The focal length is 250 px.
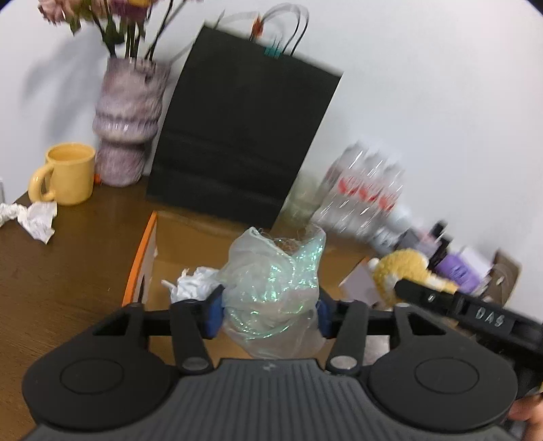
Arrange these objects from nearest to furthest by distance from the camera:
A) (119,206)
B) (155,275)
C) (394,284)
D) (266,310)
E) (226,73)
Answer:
(266,310) → (394,284) → (155,275) → (226,73) → (119,206)

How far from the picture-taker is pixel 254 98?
38.0cm

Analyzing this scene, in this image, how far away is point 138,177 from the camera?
17.96 inches

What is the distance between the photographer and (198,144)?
0.403 meters

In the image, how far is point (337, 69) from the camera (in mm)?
455

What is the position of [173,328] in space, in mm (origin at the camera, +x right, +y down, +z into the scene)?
(-33, 34, 77)

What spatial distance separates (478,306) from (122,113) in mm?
504

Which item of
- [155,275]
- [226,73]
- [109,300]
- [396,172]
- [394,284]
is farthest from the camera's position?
[396,172]

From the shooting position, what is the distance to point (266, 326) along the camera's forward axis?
128 millimetres

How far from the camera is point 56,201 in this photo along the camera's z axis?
305 millimetres

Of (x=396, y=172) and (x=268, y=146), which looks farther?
(x=396, y=172)

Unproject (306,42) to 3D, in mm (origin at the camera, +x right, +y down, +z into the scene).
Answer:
(75, -382, 416)

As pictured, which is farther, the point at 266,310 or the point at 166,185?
the point at 166,185

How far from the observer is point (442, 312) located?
0.145 metres

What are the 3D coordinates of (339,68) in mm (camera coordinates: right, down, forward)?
(148, -342, 453)

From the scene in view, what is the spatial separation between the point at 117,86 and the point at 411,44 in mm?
632

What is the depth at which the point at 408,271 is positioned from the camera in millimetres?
206

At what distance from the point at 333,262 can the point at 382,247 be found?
0.336 m

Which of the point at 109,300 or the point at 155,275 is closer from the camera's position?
the point at 109,300

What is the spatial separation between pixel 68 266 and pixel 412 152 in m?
0.756

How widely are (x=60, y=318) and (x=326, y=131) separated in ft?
1.902

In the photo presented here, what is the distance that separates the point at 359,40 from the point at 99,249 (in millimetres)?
624

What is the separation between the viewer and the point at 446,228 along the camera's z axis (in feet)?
2.441
